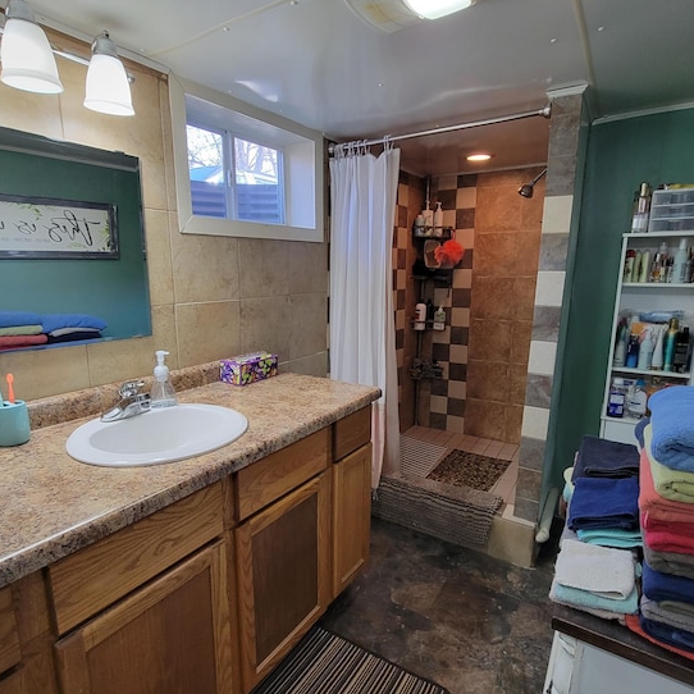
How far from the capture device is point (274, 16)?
117cm

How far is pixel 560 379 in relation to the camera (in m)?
2.16

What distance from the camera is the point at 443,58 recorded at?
1416mm

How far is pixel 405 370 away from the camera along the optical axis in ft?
10.7

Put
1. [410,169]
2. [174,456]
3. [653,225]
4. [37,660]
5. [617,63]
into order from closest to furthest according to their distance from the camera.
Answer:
[37,660] → [174,456] → [617,63] → [653,225] → [410,169]

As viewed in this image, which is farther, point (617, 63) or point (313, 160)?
point (313, 160)

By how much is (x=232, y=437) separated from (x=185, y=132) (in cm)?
113

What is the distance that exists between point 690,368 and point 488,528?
3.61ft

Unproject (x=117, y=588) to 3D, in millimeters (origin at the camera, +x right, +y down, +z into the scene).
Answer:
(-461, 483, 850)

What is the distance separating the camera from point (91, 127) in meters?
1.31

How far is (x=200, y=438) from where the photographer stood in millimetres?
1350

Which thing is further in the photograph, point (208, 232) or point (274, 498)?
point (208, 232)

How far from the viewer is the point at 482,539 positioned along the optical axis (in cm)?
205

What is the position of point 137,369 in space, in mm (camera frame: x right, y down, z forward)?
(-726, 78, 1484)

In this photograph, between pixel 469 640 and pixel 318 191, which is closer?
pixel 469 640

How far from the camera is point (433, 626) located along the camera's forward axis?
163 cm

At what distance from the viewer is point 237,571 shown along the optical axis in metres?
1.15

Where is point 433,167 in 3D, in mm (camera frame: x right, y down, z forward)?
(581, -1218, 2994)

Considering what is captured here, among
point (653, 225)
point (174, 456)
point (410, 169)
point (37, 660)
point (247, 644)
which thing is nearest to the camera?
point (37, 660)

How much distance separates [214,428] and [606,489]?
1.04 metres

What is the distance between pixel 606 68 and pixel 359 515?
181 cm

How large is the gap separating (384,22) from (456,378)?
2.52 meters

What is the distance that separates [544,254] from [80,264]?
1704 mm
